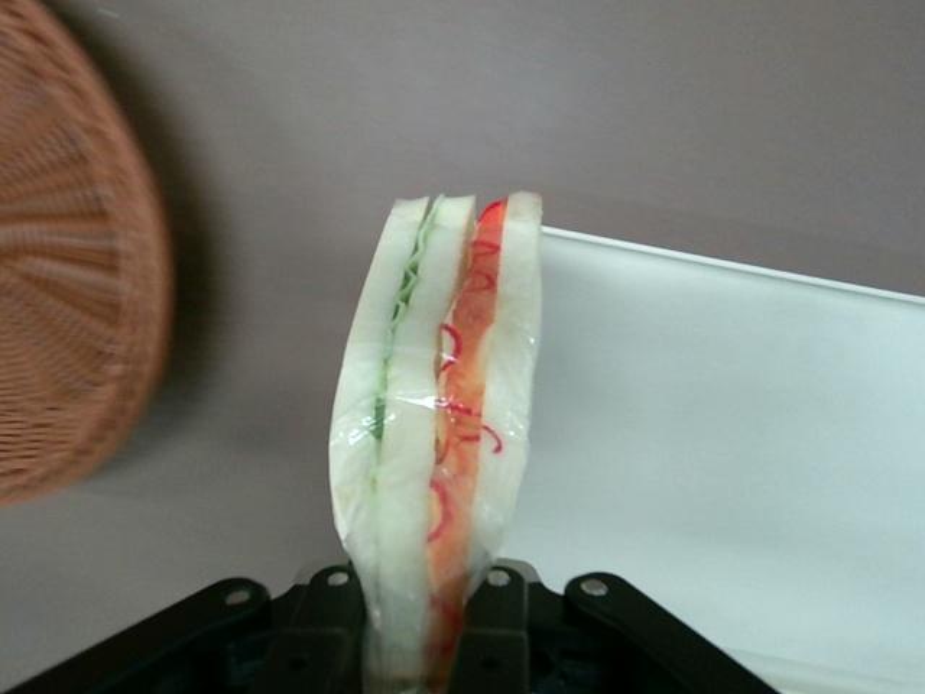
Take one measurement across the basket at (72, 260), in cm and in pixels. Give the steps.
Actual span ≈ 20.1 cm
Edge pixels: (86, 60), (86, 474)
Span in pixels = 474 - 60 = 414 px
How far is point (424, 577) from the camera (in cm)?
11.4
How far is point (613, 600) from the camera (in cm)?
10.7
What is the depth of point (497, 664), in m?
0.085
